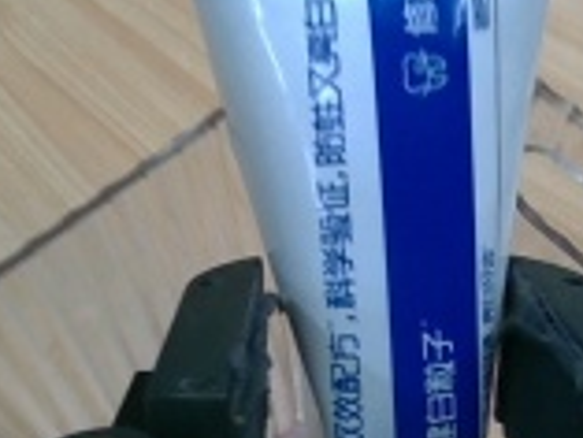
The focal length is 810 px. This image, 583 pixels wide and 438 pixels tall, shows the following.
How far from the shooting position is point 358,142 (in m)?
0.076

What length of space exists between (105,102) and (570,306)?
22.0 centimetres

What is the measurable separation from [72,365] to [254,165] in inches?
6.06

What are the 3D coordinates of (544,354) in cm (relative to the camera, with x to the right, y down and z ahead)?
(2.6, 1.4, 8.1)

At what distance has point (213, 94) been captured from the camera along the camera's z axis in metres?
0.280

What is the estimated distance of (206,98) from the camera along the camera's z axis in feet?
0.916

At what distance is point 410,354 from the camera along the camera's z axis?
0.079 meters

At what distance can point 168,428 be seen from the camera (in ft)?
0.234

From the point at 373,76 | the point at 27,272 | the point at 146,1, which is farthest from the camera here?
the point at 146,1

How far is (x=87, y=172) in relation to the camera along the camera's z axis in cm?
26.0

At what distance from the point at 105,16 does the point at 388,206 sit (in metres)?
0.253

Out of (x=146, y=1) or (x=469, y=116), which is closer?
(x=469, y=116)

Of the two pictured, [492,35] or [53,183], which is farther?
[53,183]

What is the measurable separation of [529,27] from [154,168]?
0.633ft

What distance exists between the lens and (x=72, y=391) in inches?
8.39

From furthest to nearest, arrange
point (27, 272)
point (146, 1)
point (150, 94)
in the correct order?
point (146, 1), point (150, 94), point (27, 272)

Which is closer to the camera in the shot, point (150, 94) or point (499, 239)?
point (499, 239)

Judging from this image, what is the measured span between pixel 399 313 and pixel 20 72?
0.800 feet

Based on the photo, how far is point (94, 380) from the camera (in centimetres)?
21.5

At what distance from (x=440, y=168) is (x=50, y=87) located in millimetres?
234

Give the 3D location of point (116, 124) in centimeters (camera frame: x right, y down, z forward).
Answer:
(-5.8, -3.1, 27.3)

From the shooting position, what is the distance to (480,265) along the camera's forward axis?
79 millimetres

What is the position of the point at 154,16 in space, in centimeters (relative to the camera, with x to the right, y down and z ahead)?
(-5.0, -7.4, 30.5)
